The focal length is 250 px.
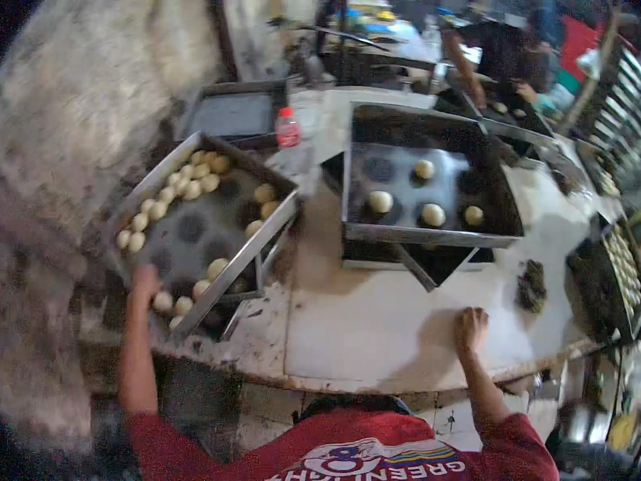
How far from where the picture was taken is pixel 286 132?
2.115 ft

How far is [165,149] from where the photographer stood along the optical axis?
78.0 cm

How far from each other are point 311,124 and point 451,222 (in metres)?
0.595

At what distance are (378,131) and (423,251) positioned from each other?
13.17 inches

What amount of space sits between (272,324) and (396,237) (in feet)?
1.159

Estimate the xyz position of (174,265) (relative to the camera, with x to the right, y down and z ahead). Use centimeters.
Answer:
(-32.9, 5.5, 48.3)

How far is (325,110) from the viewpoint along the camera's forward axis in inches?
33.98

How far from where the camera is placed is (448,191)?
0.533 metres

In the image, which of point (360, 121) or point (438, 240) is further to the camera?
point (360, 121)

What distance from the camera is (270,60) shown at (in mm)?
1630

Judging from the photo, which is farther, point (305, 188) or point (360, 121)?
point (305, 188)

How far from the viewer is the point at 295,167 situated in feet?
2.474

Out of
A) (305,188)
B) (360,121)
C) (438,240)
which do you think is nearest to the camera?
(438,240)

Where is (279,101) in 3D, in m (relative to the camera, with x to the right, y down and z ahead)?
(-0.162, -0.526, 0.824)

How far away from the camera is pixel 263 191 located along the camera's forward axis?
0.561 m

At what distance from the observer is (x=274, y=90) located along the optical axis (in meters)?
0.858

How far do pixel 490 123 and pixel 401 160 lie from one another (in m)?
0.415

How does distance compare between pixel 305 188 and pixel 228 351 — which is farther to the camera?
pixel 305 188

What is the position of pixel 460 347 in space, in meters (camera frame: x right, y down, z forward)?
(0.319, 0.249, 0.463)

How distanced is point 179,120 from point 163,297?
739 millimetres

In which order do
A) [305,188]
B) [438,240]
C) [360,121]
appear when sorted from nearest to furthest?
1. [438,240]
2. [360,121]
3. [305,188]

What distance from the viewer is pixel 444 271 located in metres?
0.483

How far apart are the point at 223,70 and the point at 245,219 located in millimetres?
1026
